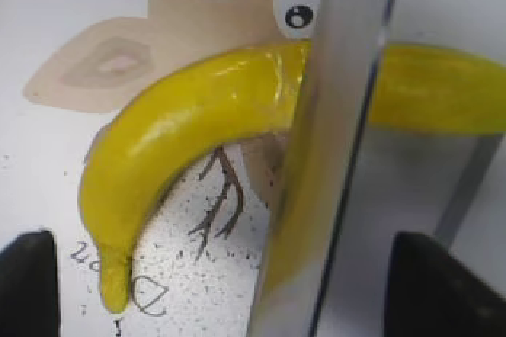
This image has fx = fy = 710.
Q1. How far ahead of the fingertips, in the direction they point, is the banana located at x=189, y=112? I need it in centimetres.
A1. That'd be 14.4 centimetres.

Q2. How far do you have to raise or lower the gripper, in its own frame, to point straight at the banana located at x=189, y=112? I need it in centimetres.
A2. Go 2.5 centimetres down.

